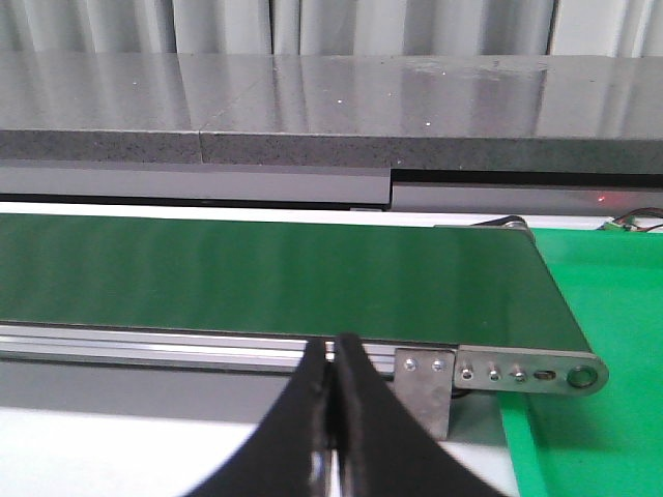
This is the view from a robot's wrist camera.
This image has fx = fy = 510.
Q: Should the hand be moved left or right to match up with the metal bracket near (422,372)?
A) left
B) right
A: B
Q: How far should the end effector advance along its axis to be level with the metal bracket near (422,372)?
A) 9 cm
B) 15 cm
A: B
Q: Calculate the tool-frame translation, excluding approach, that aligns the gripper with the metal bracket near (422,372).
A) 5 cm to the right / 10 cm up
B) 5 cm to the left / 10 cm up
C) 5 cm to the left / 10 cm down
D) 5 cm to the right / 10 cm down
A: D
